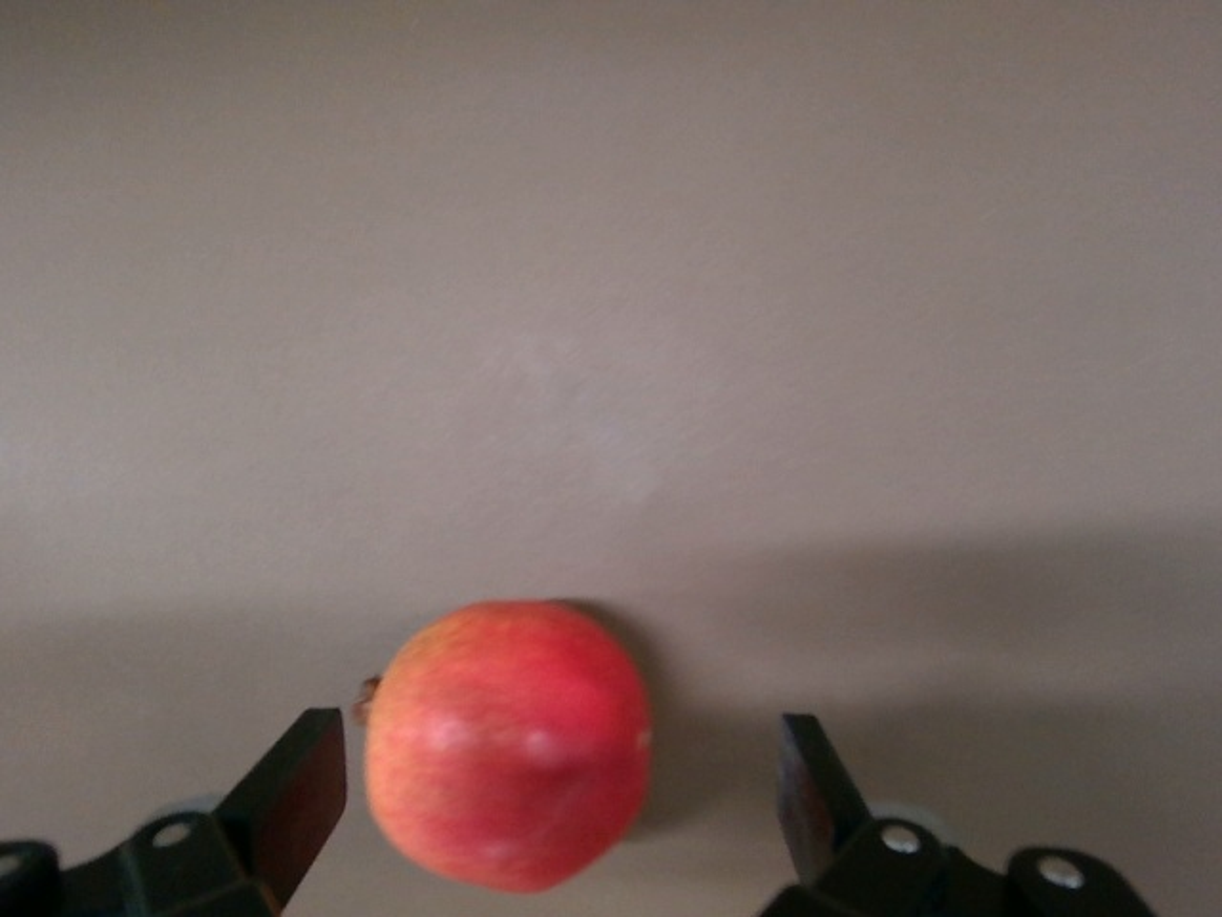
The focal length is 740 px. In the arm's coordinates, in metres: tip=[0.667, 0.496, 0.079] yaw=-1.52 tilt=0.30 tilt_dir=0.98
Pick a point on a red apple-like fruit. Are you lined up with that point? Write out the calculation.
Red apple-like fruit: pixel (506, 746)
Spot straight below the gripper: (592, 705)
Error right in the image ~ -0.018 m
Error up in the image ~ -0.007 m
Image right, in the arm's axes = (cos(yaw), sin(yaw)) = (cos(-1.52), sin(-1.52)) = (0.051, -0.999)
Image up, in the arm's axes = (-sin(yaw), cos(yaw)) = (0.999, 0.051)
Move = error right * image right + error up * image up = -0.018 * (0.051, -0.999) + (-0.007) * (0.999, 0.051) = (-0.008, 0.018) m
Goal = tip + move = (0.667, 0.496) + (-0.008, 0.018) = (0.659, 0.514) m
Length of the move = sqrt((-0.008)**2 + 0.018**2) = 0.01970 m
Lined up (within 0.02 m)? 0.01970 < 0.02, so yes
